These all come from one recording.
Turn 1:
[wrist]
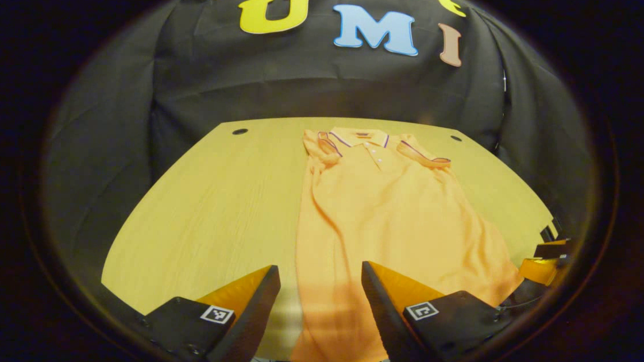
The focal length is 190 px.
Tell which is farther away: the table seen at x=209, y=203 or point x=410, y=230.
table seen at x=209, y=203
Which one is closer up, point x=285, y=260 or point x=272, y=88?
point x=285, y=260
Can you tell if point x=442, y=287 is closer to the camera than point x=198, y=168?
yes
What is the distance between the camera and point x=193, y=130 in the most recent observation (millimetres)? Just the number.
725
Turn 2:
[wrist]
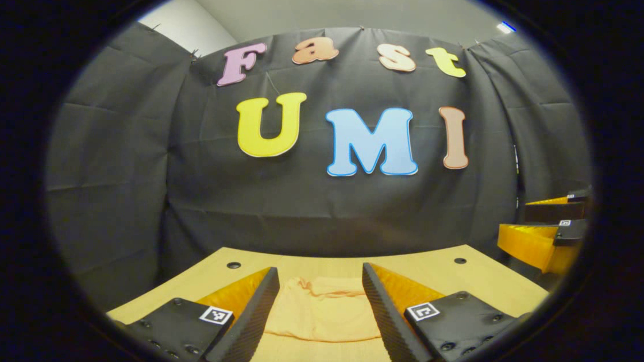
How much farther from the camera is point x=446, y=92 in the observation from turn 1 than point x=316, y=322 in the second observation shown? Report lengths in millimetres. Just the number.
337
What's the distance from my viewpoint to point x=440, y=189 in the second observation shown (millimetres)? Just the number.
683
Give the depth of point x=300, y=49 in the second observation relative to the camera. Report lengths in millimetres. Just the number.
738
